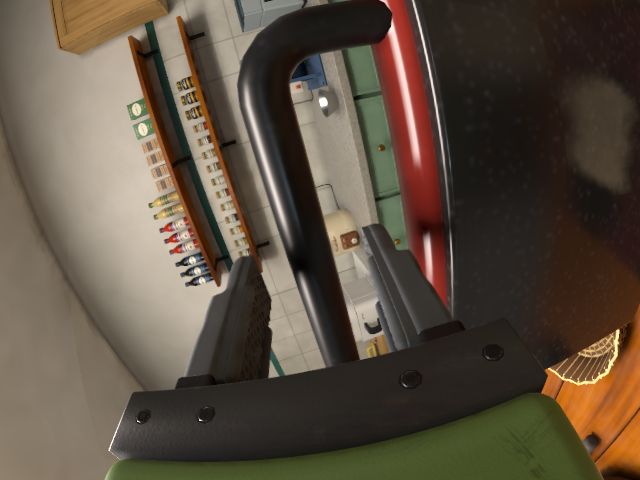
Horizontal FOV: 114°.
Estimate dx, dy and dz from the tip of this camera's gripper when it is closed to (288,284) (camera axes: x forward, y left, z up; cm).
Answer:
(196.9, 20.7, -28.5)

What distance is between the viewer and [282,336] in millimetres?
2281

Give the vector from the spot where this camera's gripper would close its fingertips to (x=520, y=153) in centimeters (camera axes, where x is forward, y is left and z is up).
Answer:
(-3.3, -9.2, 5.1)

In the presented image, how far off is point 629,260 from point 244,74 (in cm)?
26.9

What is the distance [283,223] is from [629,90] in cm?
20.5

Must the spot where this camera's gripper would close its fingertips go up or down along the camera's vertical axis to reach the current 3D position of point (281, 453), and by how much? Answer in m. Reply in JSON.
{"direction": "down", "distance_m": 0.026}

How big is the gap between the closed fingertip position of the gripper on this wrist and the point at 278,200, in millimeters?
38

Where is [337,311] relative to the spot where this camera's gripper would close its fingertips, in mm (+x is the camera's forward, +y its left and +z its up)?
(7, -12, -24)

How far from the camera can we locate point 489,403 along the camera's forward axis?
0.153ft

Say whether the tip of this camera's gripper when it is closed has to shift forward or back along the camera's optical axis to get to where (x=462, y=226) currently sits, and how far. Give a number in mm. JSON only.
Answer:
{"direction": "back", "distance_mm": 19}

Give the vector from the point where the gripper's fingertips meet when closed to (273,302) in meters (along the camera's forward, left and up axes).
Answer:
(1.997, 0.314, -0.414)

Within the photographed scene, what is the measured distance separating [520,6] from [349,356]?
0.197 meters

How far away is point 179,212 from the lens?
163.9 centimetres

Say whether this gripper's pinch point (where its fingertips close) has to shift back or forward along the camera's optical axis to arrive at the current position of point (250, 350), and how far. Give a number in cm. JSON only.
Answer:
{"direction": "back", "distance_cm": 4.6}

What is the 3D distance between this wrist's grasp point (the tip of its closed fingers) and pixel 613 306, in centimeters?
23.7

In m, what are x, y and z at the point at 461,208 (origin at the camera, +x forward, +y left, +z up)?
(0.130, -0.062, 0.014)

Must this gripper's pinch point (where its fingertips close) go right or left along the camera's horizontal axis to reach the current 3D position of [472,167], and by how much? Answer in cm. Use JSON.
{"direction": "right", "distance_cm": 6.7}

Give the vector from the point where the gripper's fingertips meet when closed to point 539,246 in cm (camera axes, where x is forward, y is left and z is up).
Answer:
(-1.1, -11.9, 0.9)

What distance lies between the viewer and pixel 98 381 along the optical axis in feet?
5.508

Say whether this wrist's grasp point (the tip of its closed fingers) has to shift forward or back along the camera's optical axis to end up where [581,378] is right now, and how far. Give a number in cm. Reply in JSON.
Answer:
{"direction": "forward", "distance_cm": 17.4}
